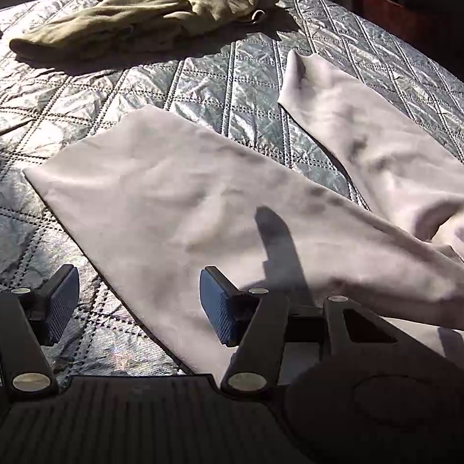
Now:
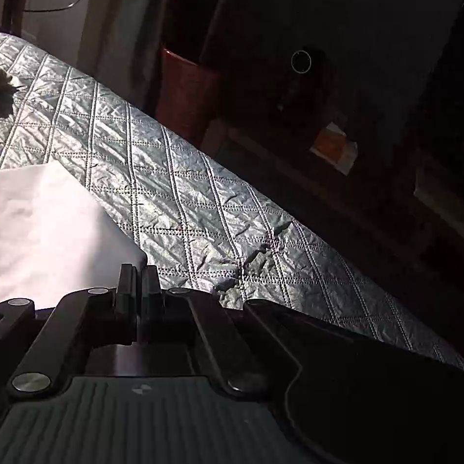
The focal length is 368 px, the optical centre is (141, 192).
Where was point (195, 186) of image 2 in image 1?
out of view
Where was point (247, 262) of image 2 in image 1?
out of view
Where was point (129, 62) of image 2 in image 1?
hidden
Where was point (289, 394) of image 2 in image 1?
on the gripper
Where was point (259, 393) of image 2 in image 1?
on the gripper
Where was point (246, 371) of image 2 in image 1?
on the gripper
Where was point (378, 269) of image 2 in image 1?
out of view
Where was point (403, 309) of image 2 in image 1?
out of view
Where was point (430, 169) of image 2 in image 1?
out of view
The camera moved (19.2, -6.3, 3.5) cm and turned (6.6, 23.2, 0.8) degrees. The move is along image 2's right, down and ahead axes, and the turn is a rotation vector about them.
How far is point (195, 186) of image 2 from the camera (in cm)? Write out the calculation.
Match in image 1: out of view, so can't triangulate
Estimated depth ≈ 42.7 cm
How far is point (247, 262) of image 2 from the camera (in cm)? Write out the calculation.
Match in image 1: out of view, so can't triangulate
Estimated depth ≈ 35.0 cm
